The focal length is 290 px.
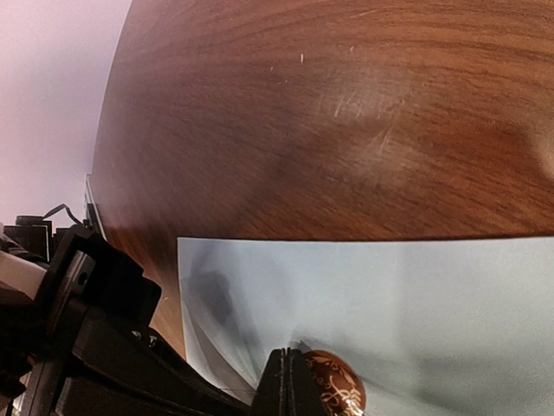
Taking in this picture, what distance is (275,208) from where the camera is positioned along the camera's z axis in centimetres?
10.5

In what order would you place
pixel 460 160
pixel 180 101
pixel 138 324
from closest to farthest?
pixel 460 160
pixel 138 324
pixel 180 101

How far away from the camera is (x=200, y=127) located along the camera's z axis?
0.148m

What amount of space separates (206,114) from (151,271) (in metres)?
0.127

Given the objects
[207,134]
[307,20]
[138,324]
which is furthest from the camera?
[207,134]

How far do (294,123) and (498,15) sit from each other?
0.241 feet

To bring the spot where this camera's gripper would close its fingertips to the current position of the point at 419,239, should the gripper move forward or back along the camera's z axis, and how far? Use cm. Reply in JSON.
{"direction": "back", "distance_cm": 2.5}

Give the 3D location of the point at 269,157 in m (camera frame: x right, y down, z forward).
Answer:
(-0.004, -0.018, 0.108)

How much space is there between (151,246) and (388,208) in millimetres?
178

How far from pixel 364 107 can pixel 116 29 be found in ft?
1.747

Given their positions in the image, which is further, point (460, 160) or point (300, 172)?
point (300, 172)

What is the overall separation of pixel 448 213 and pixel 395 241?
1.6 centimetres

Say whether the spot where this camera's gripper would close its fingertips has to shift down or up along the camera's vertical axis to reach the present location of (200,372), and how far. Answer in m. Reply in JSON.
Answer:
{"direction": "down", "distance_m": 0.041}

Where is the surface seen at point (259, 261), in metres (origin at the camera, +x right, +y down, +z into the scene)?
(-0.008, 0.021, 0.109)

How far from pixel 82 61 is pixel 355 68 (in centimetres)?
53.5

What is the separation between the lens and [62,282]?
9.3 centimetres

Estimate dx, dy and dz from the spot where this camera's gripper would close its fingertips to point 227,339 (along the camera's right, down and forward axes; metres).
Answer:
(-0.027, 0.007, 0.033)

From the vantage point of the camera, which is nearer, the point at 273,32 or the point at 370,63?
the point at 370,63

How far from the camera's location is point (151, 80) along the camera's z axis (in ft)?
0.722

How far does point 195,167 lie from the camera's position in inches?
5.93

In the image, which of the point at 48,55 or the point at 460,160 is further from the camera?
the point at 48,55

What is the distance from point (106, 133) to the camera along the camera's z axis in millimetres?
365

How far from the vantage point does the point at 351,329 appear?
0.260ft

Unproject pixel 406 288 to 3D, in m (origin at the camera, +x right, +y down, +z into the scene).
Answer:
(0.032, 0.021, 0.068)

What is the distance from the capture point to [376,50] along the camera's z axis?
0.247 feet

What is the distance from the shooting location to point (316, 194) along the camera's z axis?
9.2 cm

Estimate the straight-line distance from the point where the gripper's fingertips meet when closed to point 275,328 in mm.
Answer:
14
